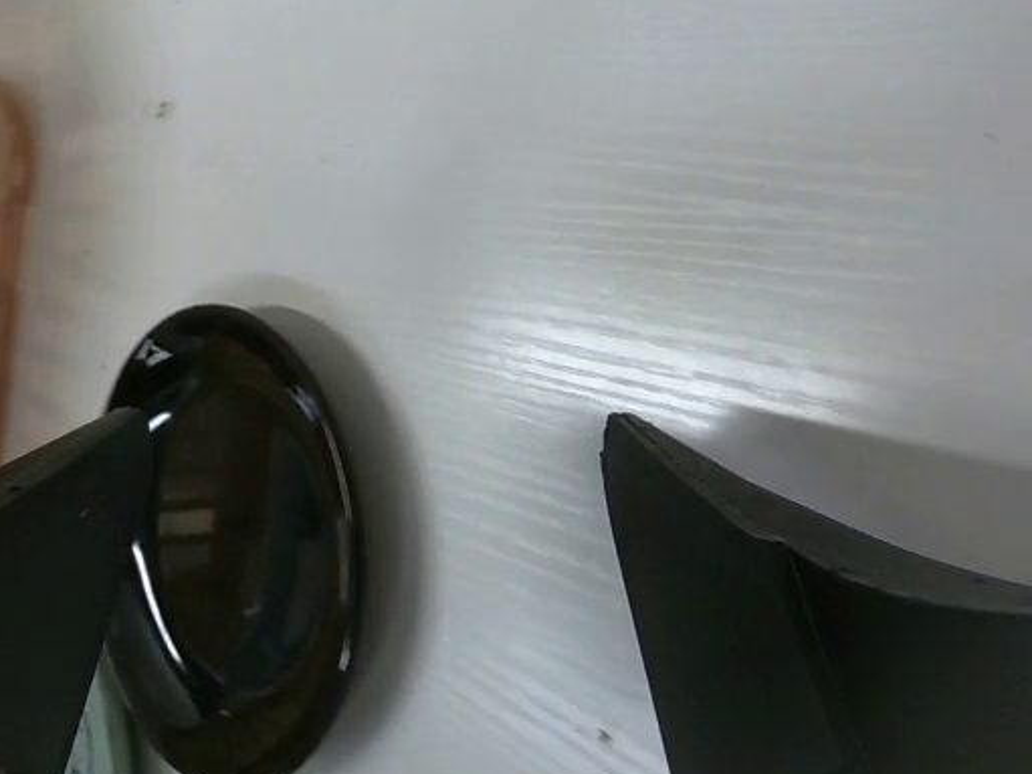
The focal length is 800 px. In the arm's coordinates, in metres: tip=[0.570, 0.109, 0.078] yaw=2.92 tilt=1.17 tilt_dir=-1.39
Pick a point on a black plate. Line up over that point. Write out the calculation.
Black plate: at (235, 625)
Going straight down, the gripper lands at: (535, 431)
Error right in the image: about -0.112 m
Error up in the image: about -0.061 m
Image right, in the arm's axes = (cos(yaw), sin(yaw)) = (cos(2.92), sin(2.92)) = (-0.976, 0.220)
Image up, in the arm's axes = (-sin(yaw), cos(yaw)) = (-0.220, -0.976)
Move = error right * image right + error up * image up = -0.112 * (-0.976, 0.220) + (-0.061) * (-0.220, -0.976) = (0.123, 0.035) m
Goal = tip + move = (0.570, 0.109) + (0.123, 0.035) = (0.693, 0.144) m
Distance to move = sqrt(0.123^2 + 0.035^2) = 0.128 m
Already lined up (within 0.02 m)? 0.128 >= 0.02, so no
